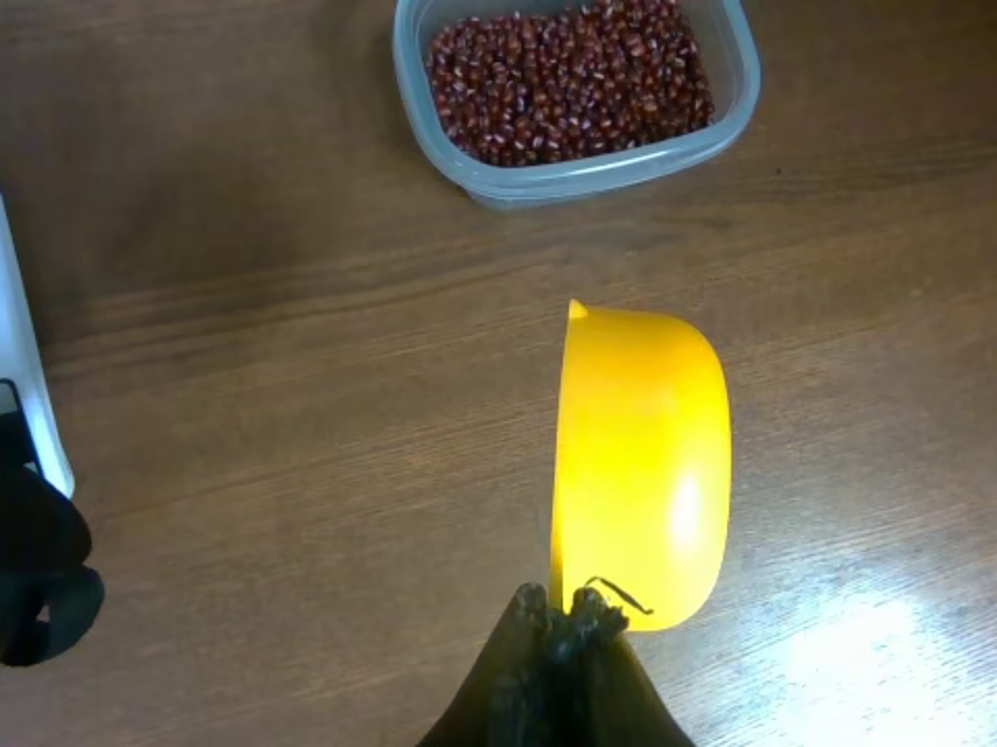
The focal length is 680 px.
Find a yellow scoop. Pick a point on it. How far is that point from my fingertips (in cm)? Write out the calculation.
Where the fingertips would meet: at (563, 620), depth ≈ 9.5 cm
Yellow scoop: at (642, 484), depth ≈ 9.4 cm
Forward = object depth - fingertip depth = 9.4 - 9.5 = -0.1 cm
Right of the fingertips ≈ 1.1 cm
Down from the fingertips ≈ -1.9 cm
Total distance = √(forward² + right² + down²) = √((-0.1)² + 1.1² + (-1.9)²) = 2.2 cm
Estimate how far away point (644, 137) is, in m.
0.334
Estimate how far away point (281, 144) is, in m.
0.350
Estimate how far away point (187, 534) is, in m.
0.316
